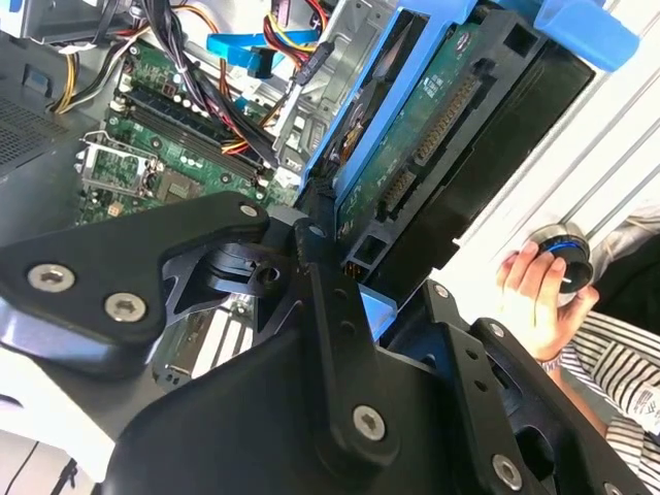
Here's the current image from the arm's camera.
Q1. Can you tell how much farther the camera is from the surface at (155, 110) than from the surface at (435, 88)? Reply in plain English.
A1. The surface at (155, 110) sits 10.0 inches further back.

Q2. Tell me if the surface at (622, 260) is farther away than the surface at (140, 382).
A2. Yes

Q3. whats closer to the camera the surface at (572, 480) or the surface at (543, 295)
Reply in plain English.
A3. I'd say the surface at (572, 480).

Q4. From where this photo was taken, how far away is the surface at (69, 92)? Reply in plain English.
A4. Maybe 14.3 inches.

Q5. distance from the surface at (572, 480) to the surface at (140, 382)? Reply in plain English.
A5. I get 3.3 inches.

